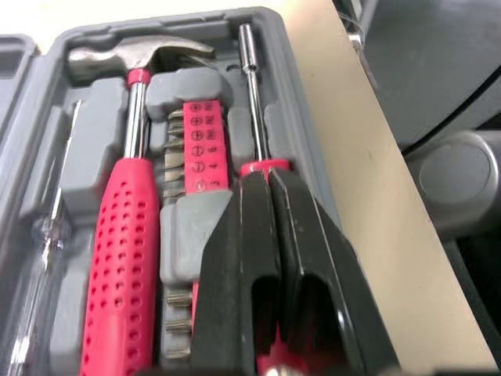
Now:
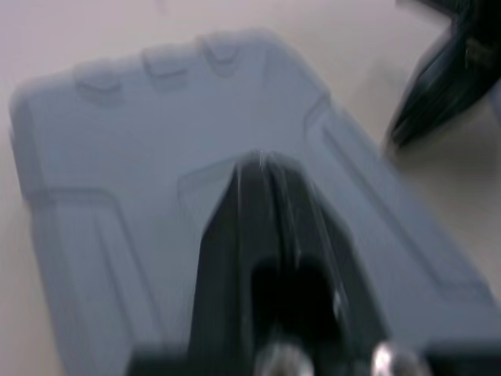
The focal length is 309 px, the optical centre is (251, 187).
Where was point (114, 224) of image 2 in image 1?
out of view
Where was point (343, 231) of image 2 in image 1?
on the gripper
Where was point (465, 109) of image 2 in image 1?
out of view
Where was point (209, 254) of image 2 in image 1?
on the gripper
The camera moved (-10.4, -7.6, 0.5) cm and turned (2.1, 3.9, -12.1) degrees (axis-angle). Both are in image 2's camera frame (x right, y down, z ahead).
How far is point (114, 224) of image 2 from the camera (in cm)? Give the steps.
In image 1: out of view, so can't triangulate
Estimated depth ≈ 10.5 cm
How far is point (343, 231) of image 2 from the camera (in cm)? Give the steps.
In image 1: it moves with the camera, so can't triangulate
Estimated depth ≈ 6.5 cm
